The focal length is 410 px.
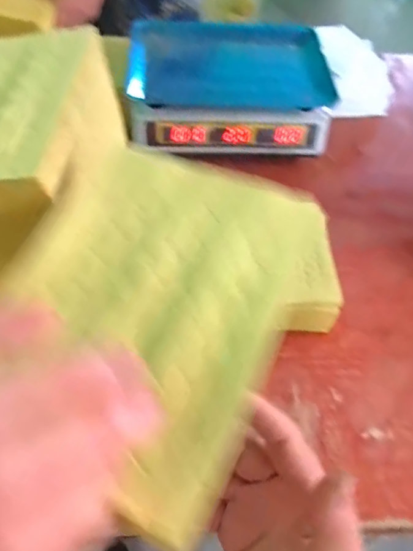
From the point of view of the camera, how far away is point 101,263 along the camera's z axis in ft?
0.634

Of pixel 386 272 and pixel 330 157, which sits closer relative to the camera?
pixel 386 272

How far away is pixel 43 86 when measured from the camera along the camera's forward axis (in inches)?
10.32

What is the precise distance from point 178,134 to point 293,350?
15.19 inches

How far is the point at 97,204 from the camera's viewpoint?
21.1 cm

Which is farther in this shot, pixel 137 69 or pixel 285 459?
pixel 137 69

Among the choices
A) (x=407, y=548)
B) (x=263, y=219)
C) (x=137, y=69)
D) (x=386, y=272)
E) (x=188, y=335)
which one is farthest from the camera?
(x=407, y=548)

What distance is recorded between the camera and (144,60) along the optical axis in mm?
675

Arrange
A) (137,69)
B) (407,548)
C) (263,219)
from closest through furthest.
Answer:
1. (263,219)
2. (137,69)
3. (407,548)

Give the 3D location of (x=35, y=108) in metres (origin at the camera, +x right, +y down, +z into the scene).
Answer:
(-0.101, -0.098, 0.243)

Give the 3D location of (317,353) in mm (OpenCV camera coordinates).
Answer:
(141, 99, 523)

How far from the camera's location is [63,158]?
0.233m

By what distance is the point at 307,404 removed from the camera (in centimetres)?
48.4

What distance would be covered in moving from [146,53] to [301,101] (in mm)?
268

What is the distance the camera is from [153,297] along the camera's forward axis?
18.6 cm

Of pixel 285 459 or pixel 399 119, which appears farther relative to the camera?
pixel 399 119

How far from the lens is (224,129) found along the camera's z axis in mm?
668

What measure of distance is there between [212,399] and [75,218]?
0.367 feet

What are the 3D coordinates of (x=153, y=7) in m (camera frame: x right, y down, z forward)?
(-0.118, -0.595, 0.914)

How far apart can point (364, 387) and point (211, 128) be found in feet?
1.470

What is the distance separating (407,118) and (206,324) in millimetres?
798

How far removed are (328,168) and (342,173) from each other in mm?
25

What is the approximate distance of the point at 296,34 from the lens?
753mm
